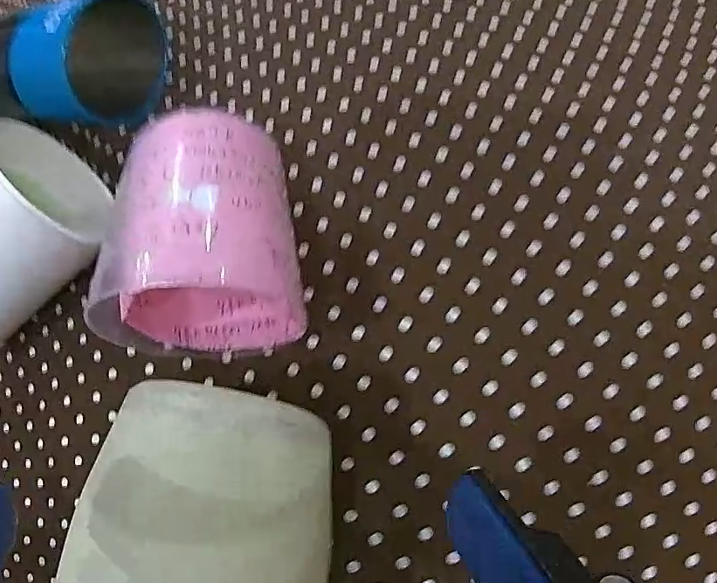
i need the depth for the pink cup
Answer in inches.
5.5 inches

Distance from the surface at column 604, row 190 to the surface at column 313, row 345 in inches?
4.7 inches

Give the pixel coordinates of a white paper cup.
column 1, row 250

